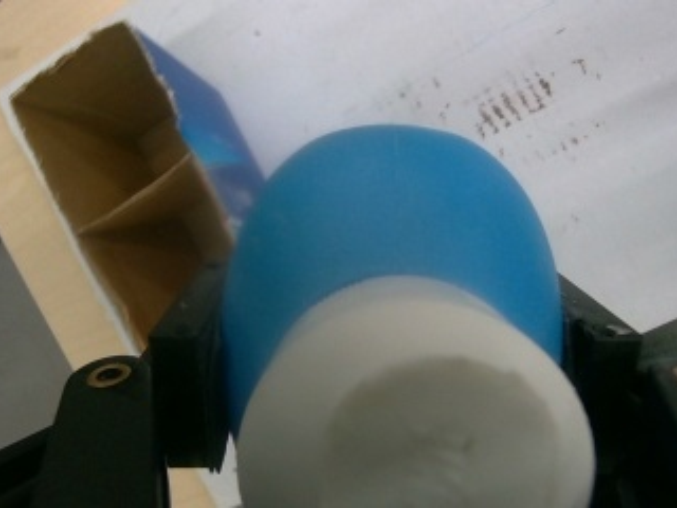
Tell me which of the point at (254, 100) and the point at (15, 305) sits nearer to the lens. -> the point at (254, 100)
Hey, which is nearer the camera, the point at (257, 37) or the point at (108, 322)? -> the point at (257, 37)
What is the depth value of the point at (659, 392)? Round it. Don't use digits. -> six centimetres
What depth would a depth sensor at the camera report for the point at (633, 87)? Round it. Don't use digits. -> forty centimetres
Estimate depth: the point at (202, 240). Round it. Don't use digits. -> forty-five centimetres
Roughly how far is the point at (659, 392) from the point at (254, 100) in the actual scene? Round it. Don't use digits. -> forty-three centimetres
